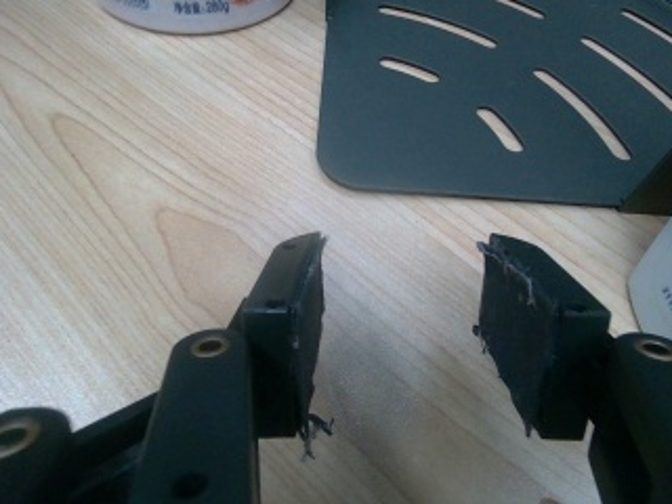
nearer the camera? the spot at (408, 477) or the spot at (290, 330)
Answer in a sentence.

The nearer one is the spot at (290, 330).

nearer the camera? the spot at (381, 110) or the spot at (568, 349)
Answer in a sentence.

The nearer one is the spot at (568, 349).

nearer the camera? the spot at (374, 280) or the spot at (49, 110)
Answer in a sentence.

The nearer one is the spot at (374, 280).

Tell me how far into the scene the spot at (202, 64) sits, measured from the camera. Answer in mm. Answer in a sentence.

I'd estimate 181 millimetres.

